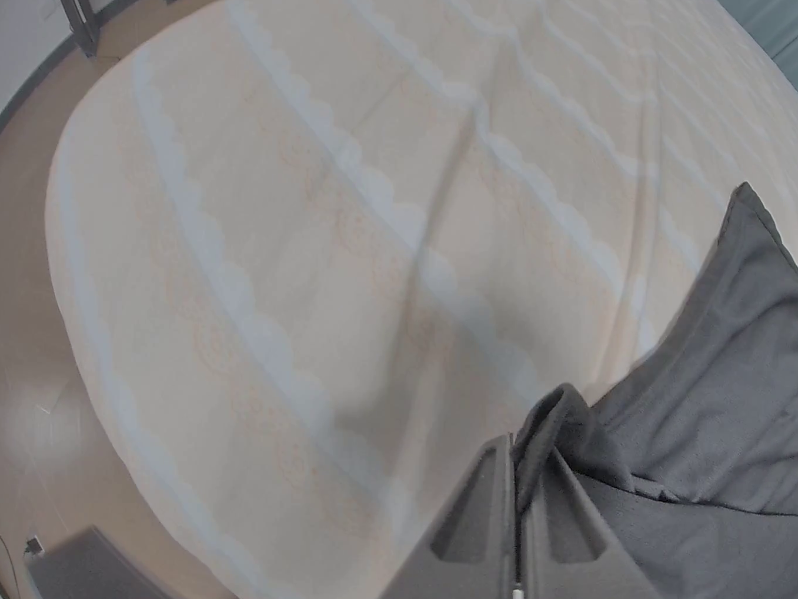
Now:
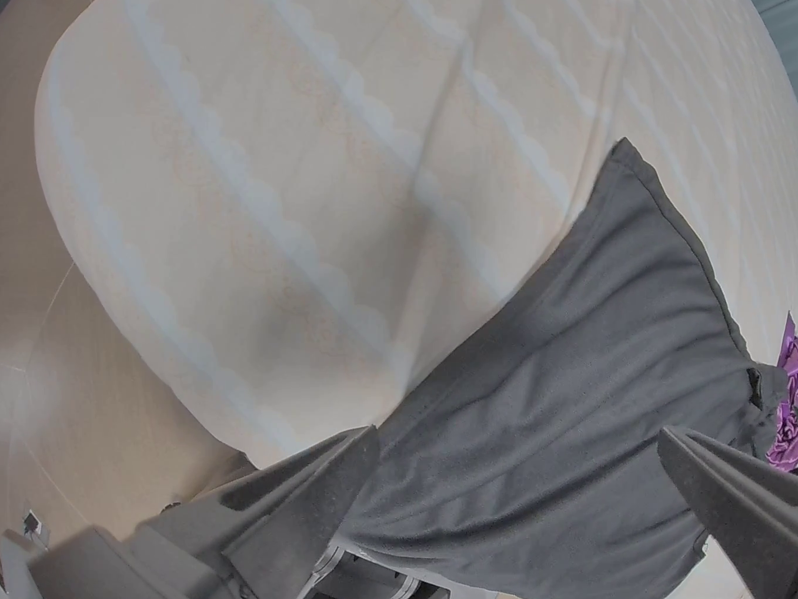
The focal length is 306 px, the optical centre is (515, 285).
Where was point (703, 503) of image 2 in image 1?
on the gripper
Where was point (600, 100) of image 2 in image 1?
[641, 157]
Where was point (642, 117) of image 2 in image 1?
[691, 173]
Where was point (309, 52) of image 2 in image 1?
[302, 121]
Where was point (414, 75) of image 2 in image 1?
[420, 140]
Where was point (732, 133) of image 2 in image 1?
[782, 181]
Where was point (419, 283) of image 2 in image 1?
[425, 401]
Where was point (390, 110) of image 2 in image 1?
[390, 181]
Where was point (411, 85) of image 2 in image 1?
[416, 152]
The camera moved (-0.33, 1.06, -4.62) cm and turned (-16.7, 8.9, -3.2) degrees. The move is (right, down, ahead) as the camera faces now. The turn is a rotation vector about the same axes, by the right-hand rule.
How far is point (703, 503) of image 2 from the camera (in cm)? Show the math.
Match in image 1: it moves with the camera, so can't triangulate
Estimated depth ≈ 6.3 cm
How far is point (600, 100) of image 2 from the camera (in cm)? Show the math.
Match in image 1: (641, 157)
Lens distortion: too large to triangulate
Estimated depth ≈ 22.0 cm
